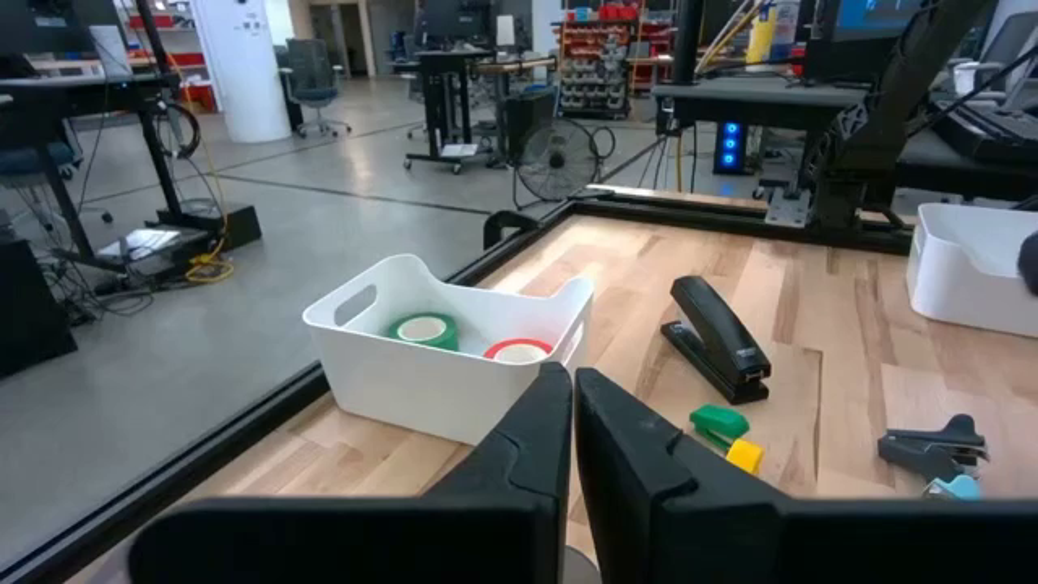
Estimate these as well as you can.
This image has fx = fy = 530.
**With the gripper opened to 0.038 m, will the black stapler at (707, 334) fit between the fingers? (yes/no)**
no

**What's the overall length of the black stapler at (707, 334)?**
0.120 m

**Tell me the distance between the camera and the black stapler at (707, 334).**
0.433 m

**Can you estimate how far the white bin at (441, 391) is from the black stapler at (707, 334)?**
0.225 m

